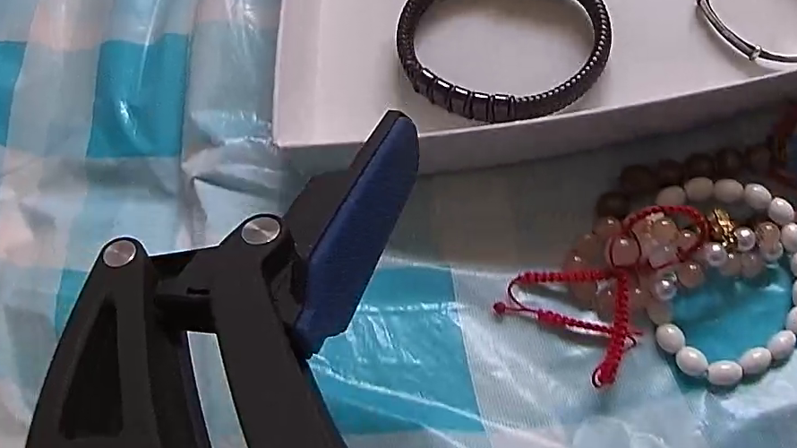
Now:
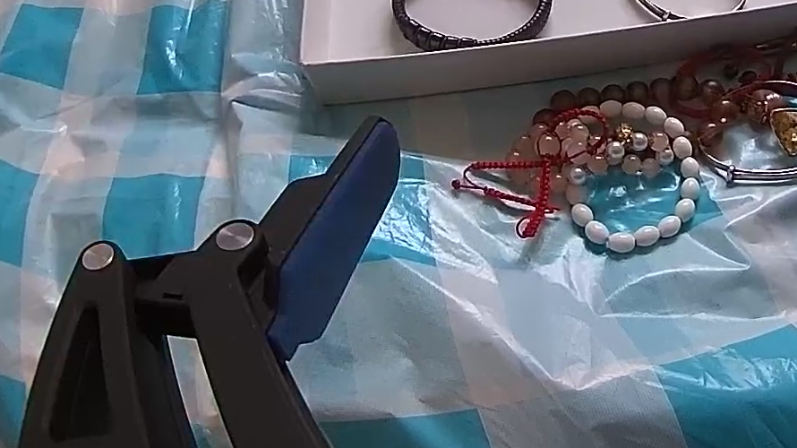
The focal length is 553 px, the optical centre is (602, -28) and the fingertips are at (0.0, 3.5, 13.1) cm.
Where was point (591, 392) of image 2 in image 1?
out of view
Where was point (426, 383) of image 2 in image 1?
out of view
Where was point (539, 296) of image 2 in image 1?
out of view
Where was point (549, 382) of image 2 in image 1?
out of view
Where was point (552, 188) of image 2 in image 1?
[631, 308]
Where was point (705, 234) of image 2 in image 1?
out of view
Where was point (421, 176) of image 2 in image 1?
[450, 298]
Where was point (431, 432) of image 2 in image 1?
out of view
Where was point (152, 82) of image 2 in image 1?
[104, 142]
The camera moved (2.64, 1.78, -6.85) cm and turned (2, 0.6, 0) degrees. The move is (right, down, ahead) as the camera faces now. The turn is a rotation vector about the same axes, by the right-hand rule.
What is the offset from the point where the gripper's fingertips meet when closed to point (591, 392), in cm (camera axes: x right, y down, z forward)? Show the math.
In image 1: out of view, so can't triangulate
Estimated depth ≈ 12.9 cm
Right of the camera ≈ -0.3 cm
Down from the camera ≈ 12.4 cm
Offset = (right, down, depth) - fingertips = (-0.3, 12.4, 12.9) - (0.0, 3.5, 13.1) = (-0.3, 8.9, -0.2) cm
Between the fingers? no
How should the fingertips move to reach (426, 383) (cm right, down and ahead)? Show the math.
In image 1: out of view, so can't triangulate
Estimated depth ≈ 12.8 cm
Right of the camera ≈ -5.4 cm
Down from the camera ≈ 12.6 cm
Offset = (right, down, depth) - fingertips = (-5.4, 12.6, 12.8) - (0.0, 3.5, 13.1) = (-5.4, 9.1, -0.3) cm
Between the fingers? no
